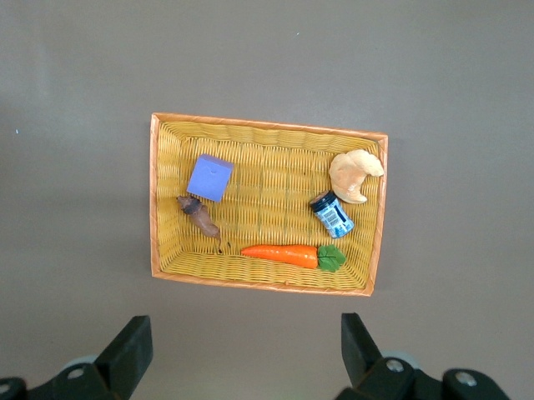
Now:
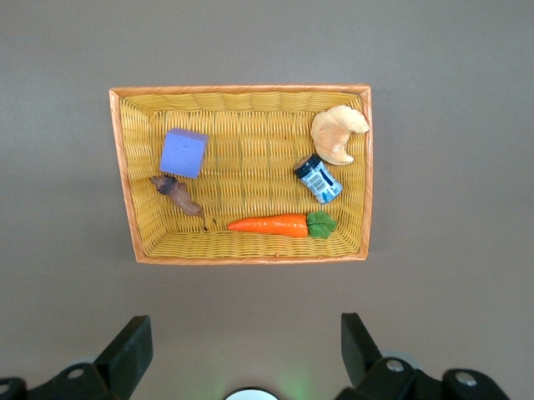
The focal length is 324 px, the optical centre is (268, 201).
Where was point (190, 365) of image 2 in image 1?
[186, 387]
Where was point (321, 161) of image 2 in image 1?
[336, 198]
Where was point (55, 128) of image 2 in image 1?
[92, 142]
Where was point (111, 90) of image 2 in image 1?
[153, 114]
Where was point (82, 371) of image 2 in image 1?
on the gripper
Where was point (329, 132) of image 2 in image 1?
[346, 173]
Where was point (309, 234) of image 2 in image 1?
[318, 266]
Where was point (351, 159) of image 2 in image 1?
[364, 199]
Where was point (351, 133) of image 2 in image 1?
[367, 175]
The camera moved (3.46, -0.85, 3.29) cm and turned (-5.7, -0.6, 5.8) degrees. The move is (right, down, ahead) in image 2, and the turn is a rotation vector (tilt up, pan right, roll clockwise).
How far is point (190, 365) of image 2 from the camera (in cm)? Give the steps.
Same point in image 1: (186, 387)
Lens distortion: small
Corrected for the turn = (186, 387) rotated by (5.7, 0.6, -5.8) degrees = (210, 353)
Disparity in x = 210 − 190 = 20 px
Pixels from centre = 210 − 268 = -58 px
Depth = (focal length × move right − pixels from centre × move ahead) ÷ disparity = (324 × 3.46 − (-58) × 3.29) ÷ 20 = (1121.04 − (-190.82)) ÷ 20 = 1311.86 ÷ 20 = 65.6 cm
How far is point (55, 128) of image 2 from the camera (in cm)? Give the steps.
Same point in image 1: (92, 142)
Lens distortion: small
Corrected for the turn = (92, 142) rotated by (5.7, 0.6, -5.8) degrees = (86, 127)
Disparity in x = 86 − 55 = 31 px
Pixels from centre = 86 − 268 = -182 px
Depth = (focal length × move right − pixels from centre × move ahead) ÷ disparity = (324 × 3.46 − (-182) × 3.29) ÷ 31 = (1121.04 − (-598.78)) ÷ 31 = 1719.82 ÷ 31 = 55.5 cm
